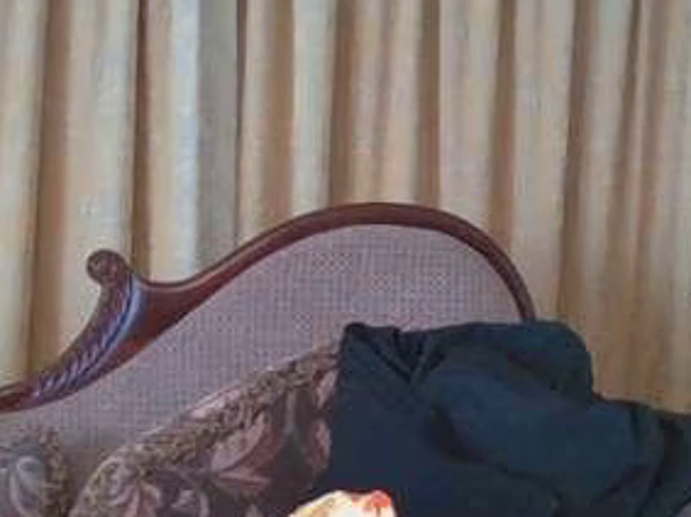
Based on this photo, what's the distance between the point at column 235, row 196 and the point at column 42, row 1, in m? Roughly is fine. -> About 0.6 m
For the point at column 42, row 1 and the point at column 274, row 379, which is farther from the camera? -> The point at column 42, row 1
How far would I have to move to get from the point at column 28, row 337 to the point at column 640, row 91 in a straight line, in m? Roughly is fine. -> About 1.6 m
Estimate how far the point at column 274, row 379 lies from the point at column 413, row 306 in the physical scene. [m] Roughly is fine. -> About 0.3 m
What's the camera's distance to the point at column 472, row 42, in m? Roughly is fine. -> About 2.3 m
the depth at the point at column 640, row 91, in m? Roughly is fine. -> About 2.4 m
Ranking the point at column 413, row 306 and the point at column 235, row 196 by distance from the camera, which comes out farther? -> The point at column 235, row 196
